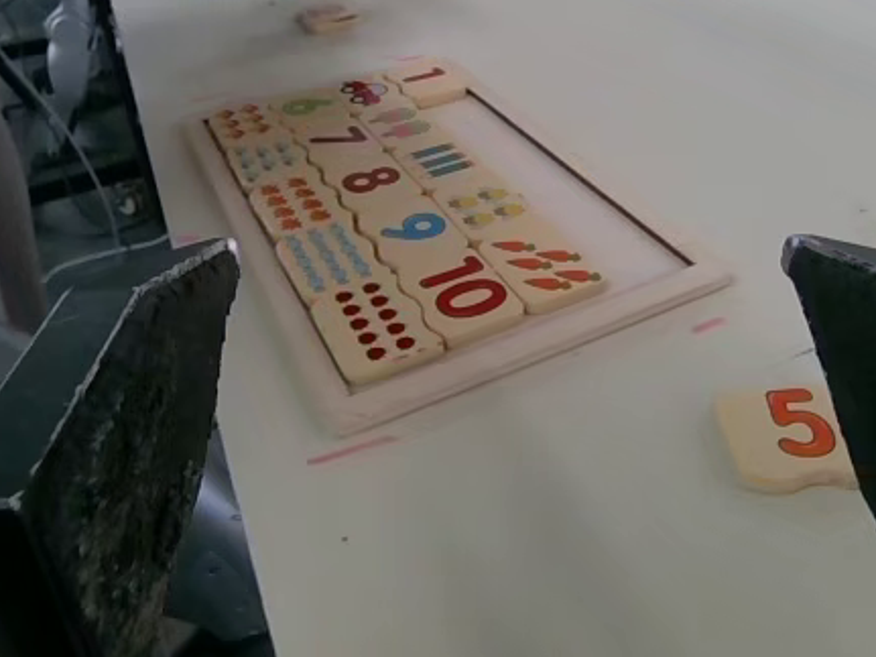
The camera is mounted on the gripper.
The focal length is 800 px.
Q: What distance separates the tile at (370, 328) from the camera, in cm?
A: 22.2 cm, roughly.
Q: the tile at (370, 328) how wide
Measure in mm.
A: Something like 28 mm.
